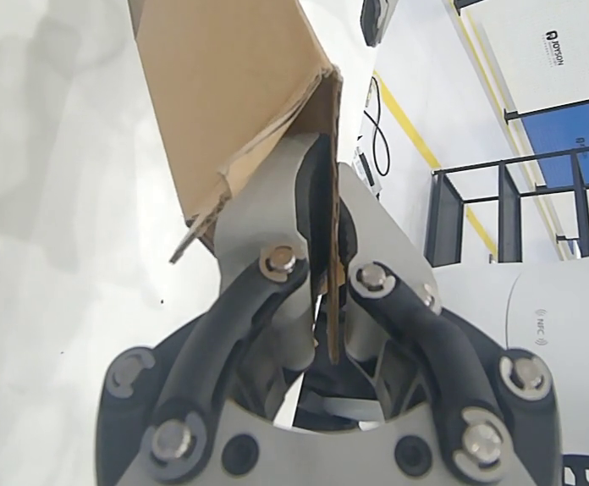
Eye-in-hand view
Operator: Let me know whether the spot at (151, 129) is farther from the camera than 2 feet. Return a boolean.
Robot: False
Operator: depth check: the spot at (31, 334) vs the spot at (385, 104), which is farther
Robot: The spot at (385, 104)
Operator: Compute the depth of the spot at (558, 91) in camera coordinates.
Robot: ~10.8 feet
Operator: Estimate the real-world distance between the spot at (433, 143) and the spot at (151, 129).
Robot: ~7.4 feet
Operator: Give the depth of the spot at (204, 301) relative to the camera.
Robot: ~1.1 feet
